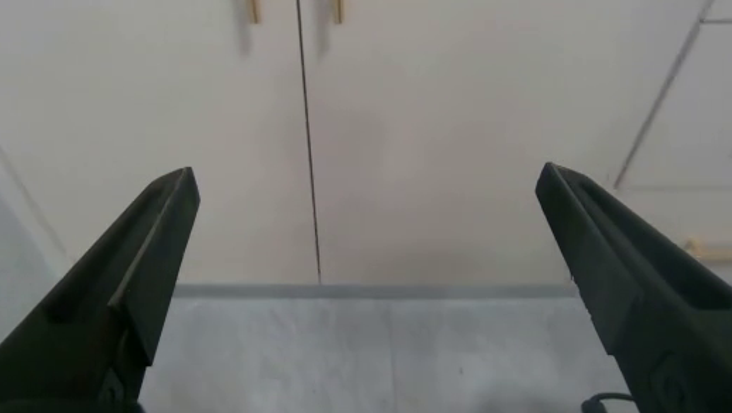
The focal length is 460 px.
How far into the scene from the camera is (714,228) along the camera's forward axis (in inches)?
26.78

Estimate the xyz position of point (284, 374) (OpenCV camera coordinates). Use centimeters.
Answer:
(-13.2, 26.9, 73.7)

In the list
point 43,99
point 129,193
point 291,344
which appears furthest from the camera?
point 291,344

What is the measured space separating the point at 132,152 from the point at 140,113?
0.060 metres

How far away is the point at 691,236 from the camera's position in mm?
696

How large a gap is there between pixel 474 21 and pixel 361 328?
53.4cm

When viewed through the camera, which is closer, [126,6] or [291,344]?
[126,6]

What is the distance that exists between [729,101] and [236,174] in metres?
0.575

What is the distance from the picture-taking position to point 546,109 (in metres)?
0.530

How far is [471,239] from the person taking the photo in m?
0.679

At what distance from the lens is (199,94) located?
1.620ft

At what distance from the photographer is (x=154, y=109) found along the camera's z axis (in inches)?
19.85

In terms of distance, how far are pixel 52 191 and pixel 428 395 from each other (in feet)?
2.017

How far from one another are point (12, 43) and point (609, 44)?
611 mm

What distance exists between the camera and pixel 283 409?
698mm

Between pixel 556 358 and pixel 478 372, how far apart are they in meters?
0.135

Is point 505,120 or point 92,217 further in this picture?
point 92,217

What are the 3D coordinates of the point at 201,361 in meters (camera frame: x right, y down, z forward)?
(-0.272, 0.254, 0.745)

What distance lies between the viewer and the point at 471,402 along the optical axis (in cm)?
71.8

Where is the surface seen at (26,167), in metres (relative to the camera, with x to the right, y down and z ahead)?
(-0.434, -0.050, 0.556)

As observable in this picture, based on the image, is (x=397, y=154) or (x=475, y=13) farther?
(x=397, y=154)

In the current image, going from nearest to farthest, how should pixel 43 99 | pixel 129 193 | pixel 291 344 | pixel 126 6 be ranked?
pixel 126 6 < pixel 43 99 < pixel 129 193 < pixel 291 344

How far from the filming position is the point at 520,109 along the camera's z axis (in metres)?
0.528
